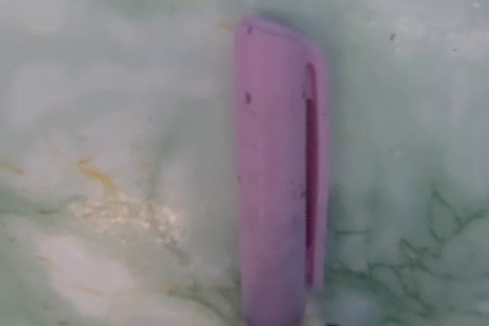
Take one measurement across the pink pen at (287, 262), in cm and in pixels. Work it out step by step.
True size ≈ 1.8 cm
Edge pixels: (240, 263), (324, 262)
Apparent size = √((324 - 240)² + (263 - 262)²) = 84 px
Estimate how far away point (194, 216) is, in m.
0.10
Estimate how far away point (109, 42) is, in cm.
8.6
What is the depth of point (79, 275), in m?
0.10
